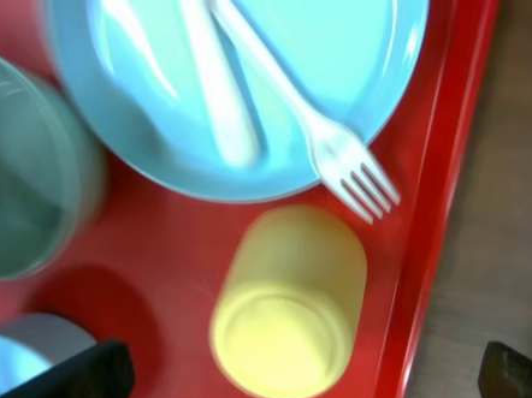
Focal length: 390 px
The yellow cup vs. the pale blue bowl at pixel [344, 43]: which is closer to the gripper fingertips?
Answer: The yellow cup
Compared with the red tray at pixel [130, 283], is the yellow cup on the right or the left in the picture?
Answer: Right
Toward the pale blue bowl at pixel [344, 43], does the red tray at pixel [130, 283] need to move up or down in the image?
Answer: Up
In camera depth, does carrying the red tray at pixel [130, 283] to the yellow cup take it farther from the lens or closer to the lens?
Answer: Closer
